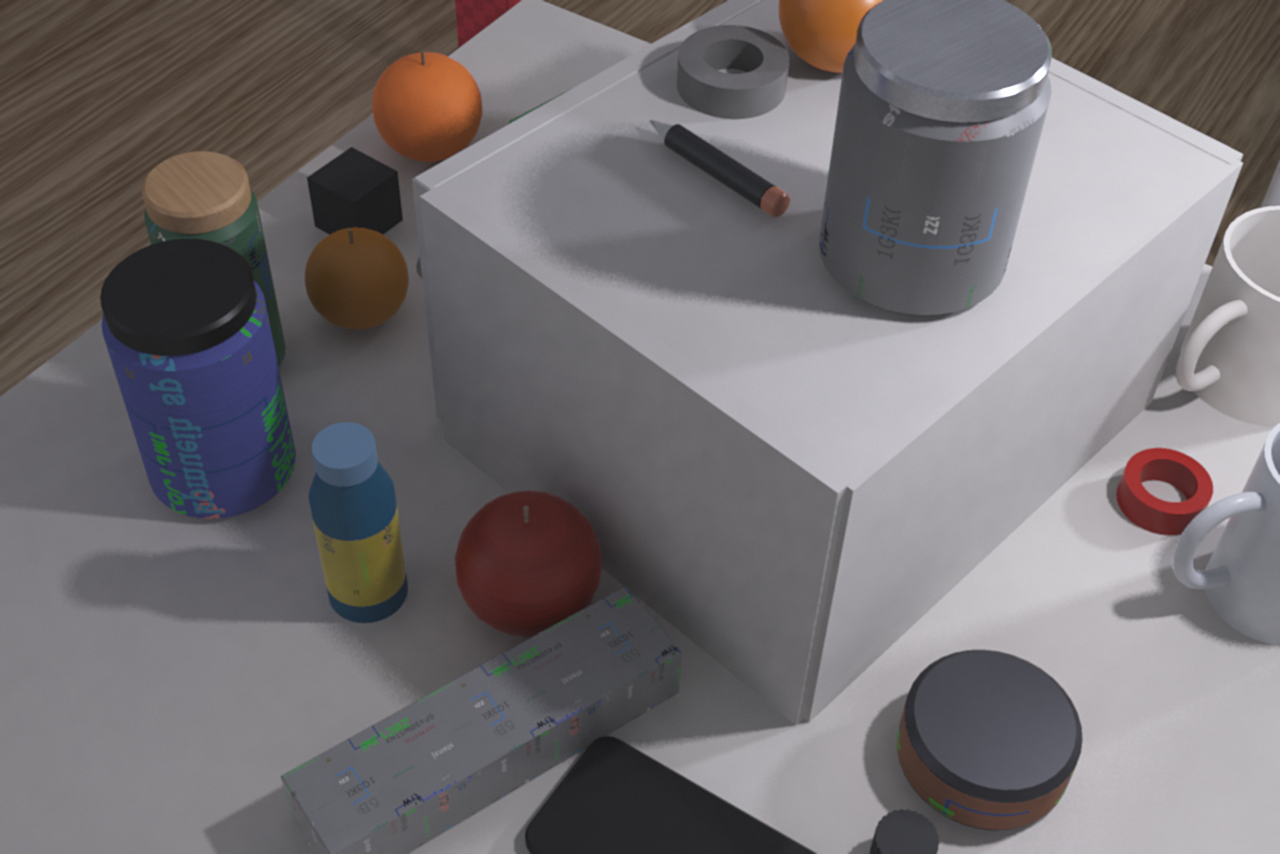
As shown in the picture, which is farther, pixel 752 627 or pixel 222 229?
pixel 222 229

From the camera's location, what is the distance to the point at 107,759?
77.0 centimetres

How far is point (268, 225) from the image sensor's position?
1.042m

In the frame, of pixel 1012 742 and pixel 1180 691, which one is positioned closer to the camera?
pixel 1012 742

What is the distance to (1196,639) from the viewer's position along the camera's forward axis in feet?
2.738

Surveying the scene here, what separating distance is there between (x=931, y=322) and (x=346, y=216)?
1.426ft

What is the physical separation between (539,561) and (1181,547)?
12.74 inches

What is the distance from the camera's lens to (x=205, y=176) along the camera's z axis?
859mm

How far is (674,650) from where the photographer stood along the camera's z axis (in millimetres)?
776

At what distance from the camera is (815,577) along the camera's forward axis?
70.7 cm

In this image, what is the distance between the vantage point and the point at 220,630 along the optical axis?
0.823 metres

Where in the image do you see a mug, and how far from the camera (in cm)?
(1242,551), 81.2 cm

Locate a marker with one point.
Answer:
(723, 168)

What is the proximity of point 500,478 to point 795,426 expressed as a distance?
0.828 feet

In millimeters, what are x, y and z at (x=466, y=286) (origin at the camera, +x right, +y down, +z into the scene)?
(-88, -71, 799)

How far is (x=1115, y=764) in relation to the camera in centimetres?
78.2

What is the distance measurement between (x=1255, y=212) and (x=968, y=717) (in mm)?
375

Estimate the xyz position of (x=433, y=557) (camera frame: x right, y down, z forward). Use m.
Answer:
(-0.112, 0.071, 0.859)

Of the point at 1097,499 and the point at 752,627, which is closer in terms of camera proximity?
the point at 752,627
